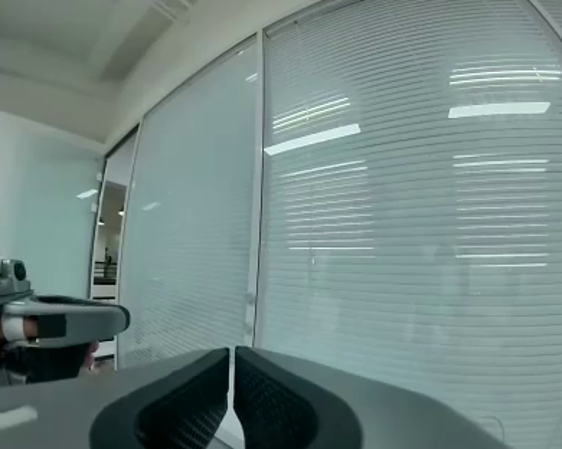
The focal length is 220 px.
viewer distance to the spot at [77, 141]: 1.799 m
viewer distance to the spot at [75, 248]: 1.727 m
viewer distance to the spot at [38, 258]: 1.362 m
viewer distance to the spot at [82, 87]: 1.871 m
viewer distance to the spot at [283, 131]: 0.764 m
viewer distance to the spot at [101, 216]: 2.058 m
